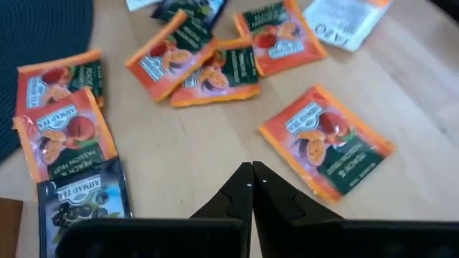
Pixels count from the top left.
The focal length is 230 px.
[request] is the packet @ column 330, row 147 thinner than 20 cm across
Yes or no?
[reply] Yes.
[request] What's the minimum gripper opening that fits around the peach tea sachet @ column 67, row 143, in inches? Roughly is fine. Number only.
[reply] 3
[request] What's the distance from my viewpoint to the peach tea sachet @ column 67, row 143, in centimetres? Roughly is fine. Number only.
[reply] 19
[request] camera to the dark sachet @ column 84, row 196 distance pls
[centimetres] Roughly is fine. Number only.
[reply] 17
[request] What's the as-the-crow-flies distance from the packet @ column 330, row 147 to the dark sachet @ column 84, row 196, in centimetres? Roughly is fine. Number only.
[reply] 18
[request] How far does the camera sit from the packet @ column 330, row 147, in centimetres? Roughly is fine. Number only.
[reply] 17
